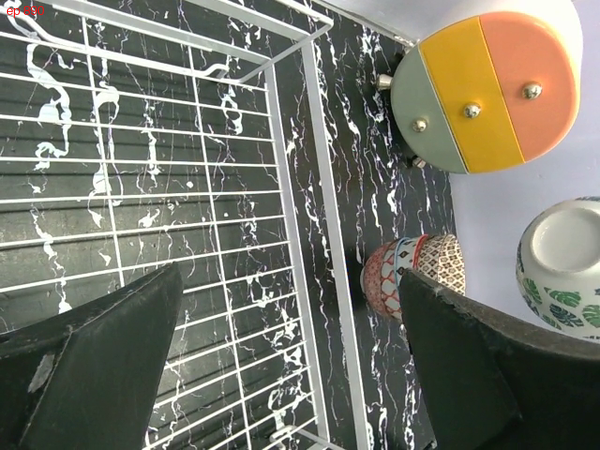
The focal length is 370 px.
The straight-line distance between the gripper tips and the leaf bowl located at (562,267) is 22.9 cm.
